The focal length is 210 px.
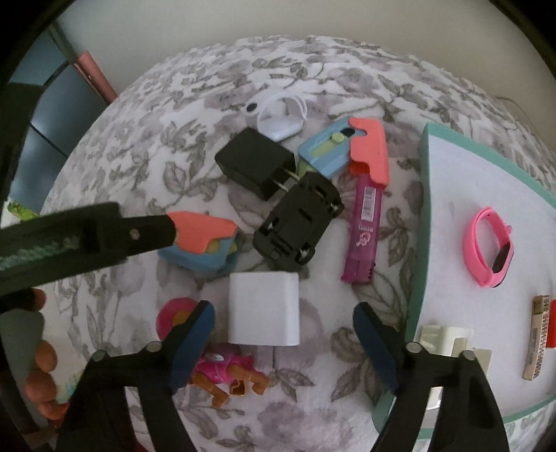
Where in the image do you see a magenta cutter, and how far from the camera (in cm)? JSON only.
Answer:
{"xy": [364, 229], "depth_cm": 13.2}

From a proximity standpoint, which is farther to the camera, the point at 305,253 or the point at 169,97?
the point at 169,97

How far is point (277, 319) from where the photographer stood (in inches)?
4.34

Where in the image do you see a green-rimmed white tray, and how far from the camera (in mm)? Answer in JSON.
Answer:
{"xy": [449, 243], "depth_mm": 124}

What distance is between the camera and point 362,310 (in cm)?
9.5

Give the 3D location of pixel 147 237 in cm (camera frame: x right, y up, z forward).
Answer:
(-6.6, 0.4, 9.0)

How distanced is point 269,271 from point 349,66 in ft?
0.986

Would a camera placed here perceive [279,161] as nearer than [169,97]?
Yes

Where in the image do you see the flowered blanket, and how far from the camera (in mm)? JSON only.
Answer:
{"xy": [194, 114], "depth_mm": 229}

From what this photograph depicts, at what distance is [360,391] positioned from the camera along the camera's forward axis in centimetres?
10.9

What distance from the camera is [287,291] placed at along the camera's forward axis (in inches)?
4.54

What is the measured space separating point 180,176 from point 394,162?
20.3cm

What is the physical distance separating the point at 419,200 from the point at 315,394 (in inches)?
6.37

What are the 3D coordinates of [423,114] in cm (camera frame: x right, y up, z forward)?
(15.9, 14.6, 16.7)

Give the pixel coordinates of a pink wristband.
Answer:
(488, 250)

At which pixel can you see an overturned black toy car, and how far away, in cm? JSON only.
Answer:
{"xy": [299, 227], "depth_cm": 12.7}

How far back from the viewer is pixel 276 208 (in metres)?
0.130

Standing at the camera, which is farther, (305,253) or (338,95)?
(338,95)

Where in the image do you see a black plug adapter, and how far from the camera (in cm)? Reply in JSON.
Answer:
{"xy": [255, 166], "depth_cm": 14.5}

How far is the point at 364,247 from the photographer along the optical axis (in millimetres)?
129

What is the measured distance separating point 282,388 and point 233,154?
0.172 metres

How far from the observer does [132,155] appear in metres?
0.232

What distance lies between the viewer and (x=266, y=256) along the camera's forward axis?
0.125m
